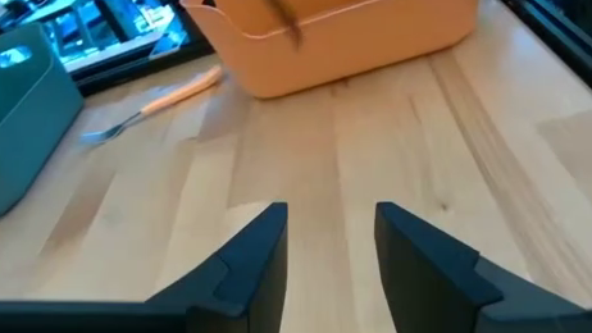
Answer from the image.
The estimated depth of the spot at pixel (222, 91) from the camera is 0.478 meters.
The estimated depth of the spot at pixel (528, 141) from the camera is 0.280 meters.
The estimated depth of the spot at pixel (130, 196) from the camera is 0.390 meters.
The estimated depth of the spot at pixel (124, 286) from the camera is 0.310 meters.
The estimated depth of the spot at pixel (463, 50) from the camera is 0.377 meters.
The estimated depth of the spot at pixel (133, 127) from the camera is 0.490 meters.
